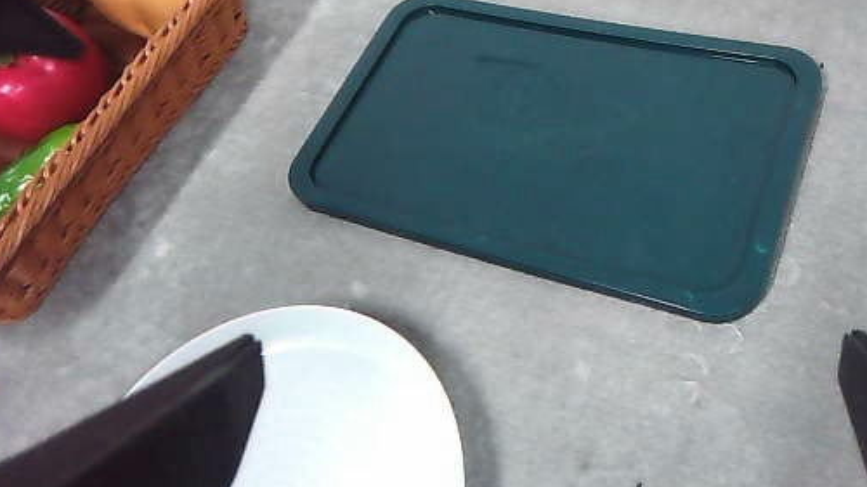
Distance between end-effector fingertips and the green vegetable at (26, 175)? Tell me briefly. The gap is 0.427 m.
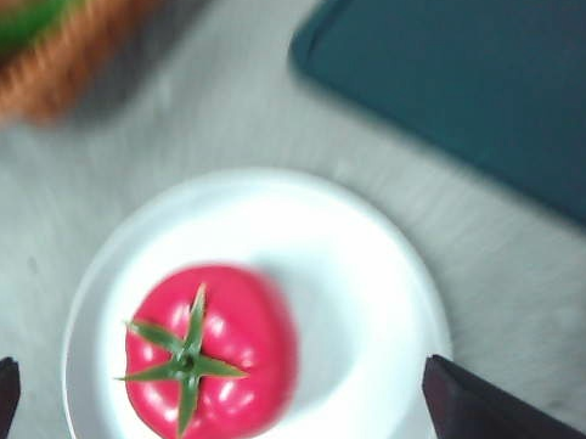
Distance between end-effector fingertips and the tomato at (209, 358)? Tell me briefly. The gap is 0.093 m.
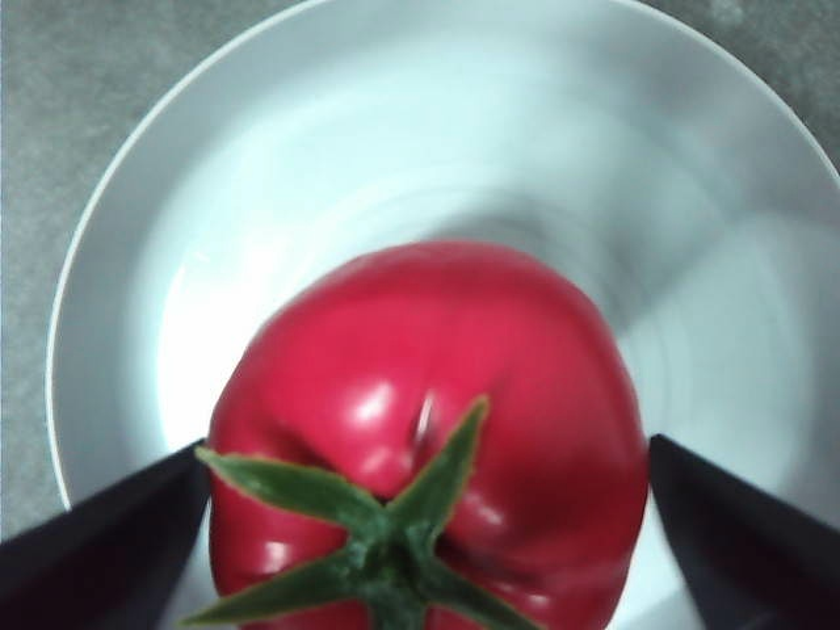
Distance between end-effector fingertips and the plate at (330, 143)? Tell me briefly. The gap is 0.076 m.
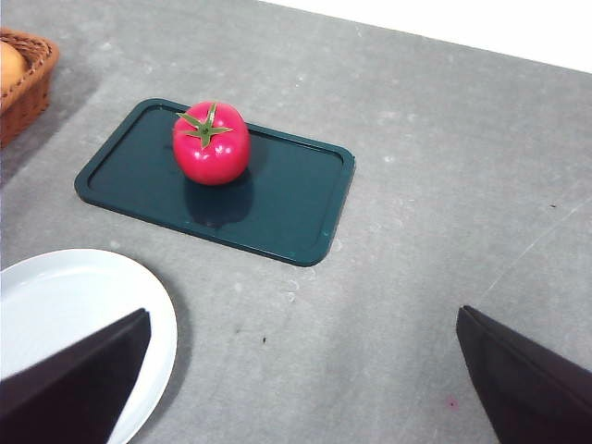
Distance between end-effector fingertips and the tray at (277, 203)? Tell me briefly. The gap is 0.319 m.
